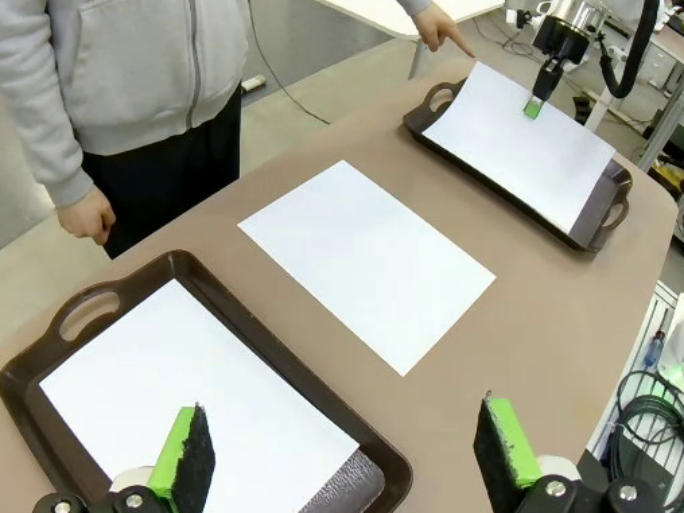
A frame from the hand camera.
Measured from the camera, is the surface at (566, 488) farther than the surface at (256, 93)? True or false?

false

How far into the scene is the surface at (672, 61), counting from the camera? Answer in m. No need to be exact. Use a full sentence.

The image puts the surface at (672, 61) at a depth of 3.04 m.

The surface at (304, 474) — depth? Answer in m. No need to be exact. Use a full sentence.

Along the camera's viewing axis, the surface at (304, 474) is 0.46 m out.

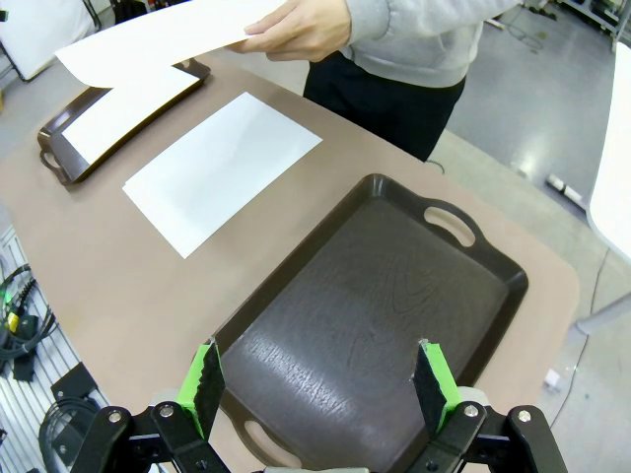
Measured from the camera, is the surface at (336, 110) farther than the surface at (450, 47)? True or false?

true

How far into the scene is the surface at (542, 162), counting from the camera? Answer in m. No need to be exact. Use a full sentence.

The image puts the surface at (542, 162) at a depth of 1.72 m.

The surface at (301, 168) — depth? Answer in m. No need to be exact. Use a full sentence.

Along the camera's viewing axis, the surface at (301, 168) is 0.57 m out.

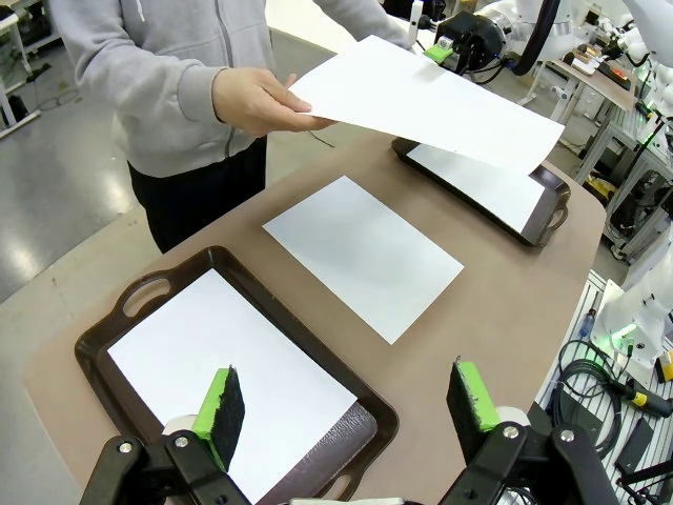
Measured from the camera, is the surface at (330, 321) farther than the surface at (389, 170)? True or false?

false

How far into the scene is the surface at (641, 418), counting from the camera? Answer in m. No need to be exact. Use a full sentence.

The image puts the surface at (641, 418) at a depth of 0.61 m.

The surface at (450, 41) — depth? Answer in m. No need to be exact. Use a full sentence.

Along the camera's viewing axis, the surface at (450, 41) is 0.47 m out.

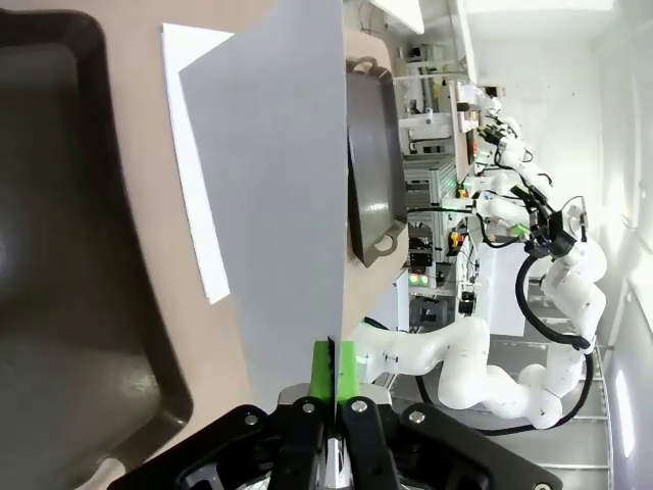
Measured from the camera, is the surface at (456, 439) farther than the surface at (501, 243)? True or false?

false

How far into the scene is the surface at (622, 247), counting from the camera? Answer in m. No need to be exact. Use a full sentence.

The image puts the surface at (622, 247) at a depth of 3.31 m.

The surface at (286, 476) — depth? Answer in m. No need to be exact. Use a full sentence.

Along the camera's viewing axis, the surface at (286, 476) is 0.07 m out.

